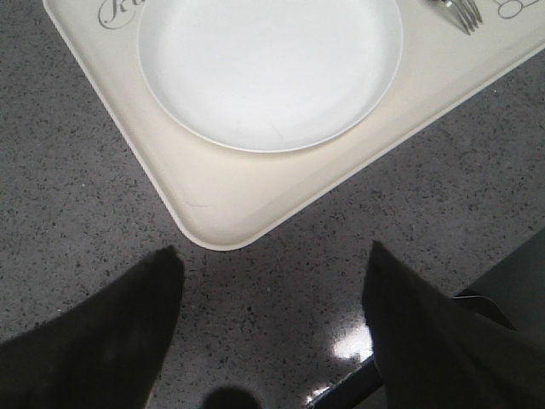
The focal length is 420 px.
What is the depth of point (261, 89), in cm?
30.3
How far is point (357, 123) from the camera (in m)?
0.283
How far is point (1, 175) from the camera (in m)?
0.289
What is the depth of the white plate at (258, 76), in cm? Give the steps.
Physical size ≈ 17.5 cm
Edges: (144, 75), (394, 75)
Size in pixels = 394 − 144 = 250 px
Depth = focal length × physical size / size in pixels = 420 × 17.5 / 250 = 29.4 cm
